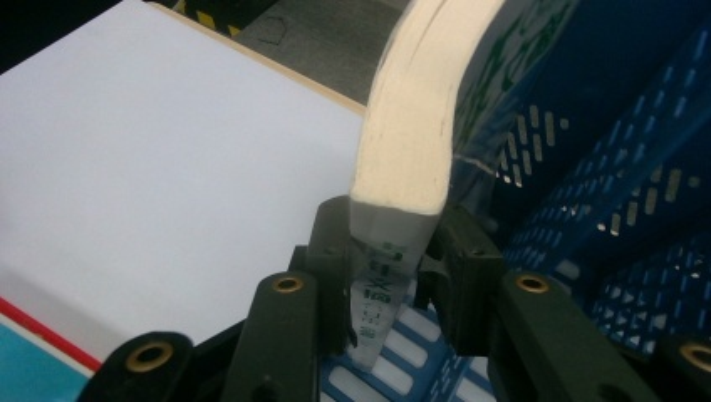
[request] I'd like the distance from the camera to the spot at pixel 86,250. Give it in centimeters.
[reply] 33.6 cm
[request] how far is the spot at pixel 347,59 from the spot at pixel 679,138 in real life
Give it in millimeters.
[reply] 1341 mm
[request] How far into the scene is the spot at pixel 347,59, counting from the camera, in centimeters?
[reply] 135.1 cm
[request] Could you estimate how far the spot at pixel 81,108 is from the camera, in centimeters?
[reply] 41.5 cm
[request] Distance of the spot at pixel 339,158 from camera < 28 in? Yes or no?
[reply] Yes
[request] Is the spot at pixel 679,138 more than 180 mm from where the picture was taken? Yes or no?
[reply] No
